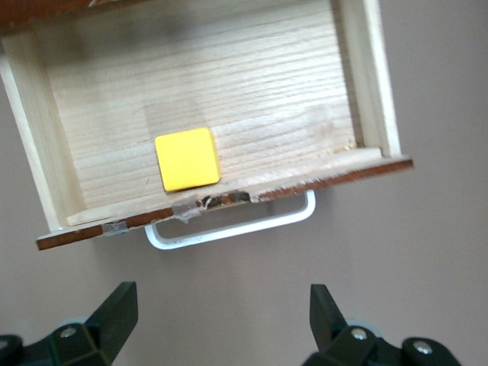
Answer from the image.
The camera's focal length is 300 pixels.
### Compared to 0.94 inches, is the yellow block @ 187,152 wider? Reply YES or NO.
YES

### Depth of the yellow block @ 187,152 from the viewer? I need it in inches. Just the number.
10.2

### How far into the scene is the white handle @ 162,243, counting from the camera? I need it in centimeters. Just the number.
28.6

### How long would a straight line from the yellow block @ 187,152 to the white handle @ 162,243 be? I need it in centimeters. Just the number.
9.4

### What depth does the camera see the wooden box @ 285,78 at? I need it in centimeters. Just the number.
30.3

